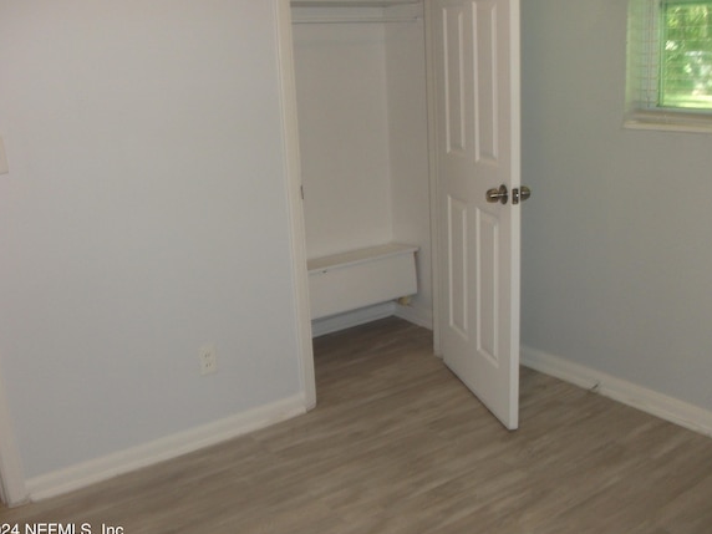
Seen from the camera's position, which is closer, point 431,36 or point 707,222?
point 707,222

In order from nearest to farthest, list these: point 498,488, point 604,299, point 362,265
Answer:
point 498,488
point 604,299
point 362,265

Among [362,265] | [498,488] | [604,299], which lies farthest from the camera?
[362,265]

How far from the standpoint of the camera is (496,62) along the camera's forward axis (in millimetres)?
2830

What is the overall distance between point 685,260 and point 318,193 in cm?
186

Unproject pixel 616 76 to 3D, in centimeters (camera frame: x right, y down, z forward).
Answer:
(100, -73, 301)

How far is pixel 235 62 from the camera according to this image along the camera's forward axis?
296 cm

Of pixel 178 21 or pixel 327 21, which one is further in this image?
pixel 327 21

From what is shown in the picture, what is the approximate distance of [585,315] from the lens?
11.0 feet

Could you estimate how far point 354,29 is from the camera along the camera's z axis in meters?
3.99

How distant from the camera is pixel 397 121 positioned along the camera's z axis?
4130mm

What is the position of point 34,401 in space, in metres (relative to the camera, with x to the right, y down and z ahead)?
(-1.11, 0.46, 2.76)

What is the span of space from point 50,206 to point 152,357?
0.67 metres

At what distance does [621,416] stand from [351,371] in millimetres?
1232

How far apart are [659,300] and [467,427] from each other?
35.0 inches

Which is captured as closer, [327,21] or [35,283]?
[35,283]

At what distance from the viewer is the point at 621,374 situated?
3243 mm

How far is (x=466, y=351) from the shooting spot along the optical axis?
342 cm

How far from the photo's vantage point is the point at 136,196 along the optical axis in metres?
2.83

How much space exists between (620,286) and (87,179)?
2070 mm

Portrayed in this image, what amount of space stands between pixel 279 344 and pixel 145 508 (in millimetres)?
854

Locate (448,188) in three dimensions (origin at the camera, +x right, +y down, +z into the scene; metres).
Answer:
(0.40, -0.34, 3.45)

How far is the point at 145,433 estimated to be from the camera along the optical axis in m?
3.00
